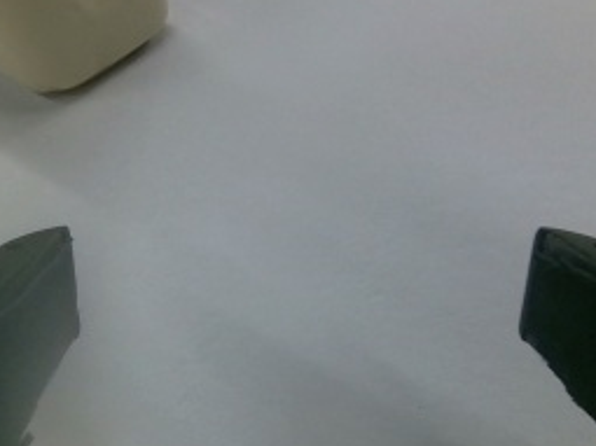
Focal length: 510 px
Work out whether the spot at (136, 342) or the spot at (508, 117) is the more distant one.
Of the two, the spot at (136, 342) and the spot at (508, 117), the farther is the spot at (508, 117).
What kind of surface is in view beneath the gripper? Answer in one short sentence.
It is a plain, pale white or grey surface.
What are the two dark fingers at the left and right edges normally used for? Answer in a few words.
gripping and holding objects
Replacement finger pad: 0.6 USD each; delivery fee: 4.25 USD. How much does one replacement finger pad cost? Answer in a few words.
0.6 USD
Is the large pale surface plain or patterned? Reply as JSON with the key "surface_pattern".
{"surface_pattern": "plain"}
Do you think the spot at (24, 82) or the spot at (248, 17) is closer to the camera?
For the spot at (24, 82) versus the spot at (248, 17), closer to the camera is the spot at (24, 82).
